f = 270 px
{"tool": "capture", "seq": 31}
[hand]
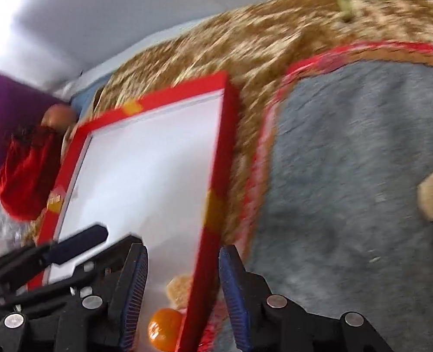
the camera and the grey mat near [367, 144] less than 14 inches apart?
yes
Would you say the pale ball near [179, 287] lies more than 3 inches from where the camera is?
yes
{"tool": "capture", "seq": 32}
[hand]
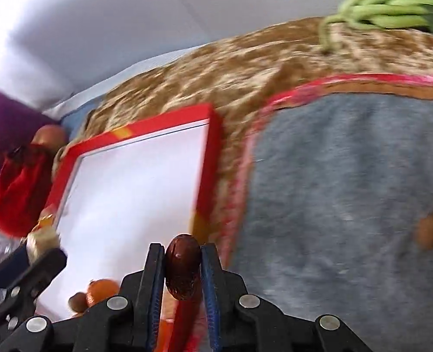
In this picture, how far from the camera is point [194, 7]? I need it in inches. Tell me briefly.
It's 12.3 inches away.
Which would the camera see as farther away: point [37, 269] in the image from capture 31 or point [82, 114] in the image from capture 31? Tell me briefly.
Point [82, 114] in the image from capture 31 lies farther out.
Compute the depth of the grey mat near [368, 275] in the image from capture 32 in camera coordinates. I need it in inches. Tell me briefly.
Estimated at 5.9 inches.
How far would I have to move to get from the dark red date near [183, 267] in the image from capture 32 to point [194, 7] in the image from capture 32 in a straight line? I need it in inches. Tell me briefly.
Best guess: 13.3 inches.
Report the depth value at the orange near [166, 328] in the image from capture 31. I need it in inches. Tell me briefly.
The depth is 6.3 inches.
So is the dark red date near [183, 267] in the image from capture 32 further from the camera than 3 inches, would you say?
yes
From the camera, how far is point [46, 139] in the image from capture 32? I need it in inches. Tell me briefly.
Approximately 17.5 inches.
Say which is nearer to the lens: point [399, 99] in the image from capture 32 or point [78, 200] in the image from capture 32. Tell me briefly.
Point [399, 99] in the image from capture 32 is in front.
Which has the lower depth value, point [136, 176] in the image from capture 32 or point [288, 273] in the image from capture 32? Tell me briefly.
Point [288, 273] in the image from capture 32.
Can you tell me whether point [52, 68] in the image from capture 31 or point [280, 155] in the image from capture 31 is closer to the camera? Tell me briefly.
Pretty sure it's point [280, 155] in the image from capture 31.
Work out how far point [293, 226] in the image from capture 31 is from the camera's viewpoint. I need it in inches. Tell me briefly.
6.7 inches, roughly.
